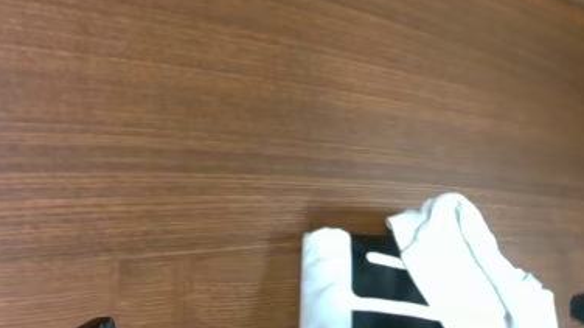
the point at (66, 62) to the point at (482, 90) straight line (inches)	13
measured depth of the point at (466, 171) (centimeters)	40
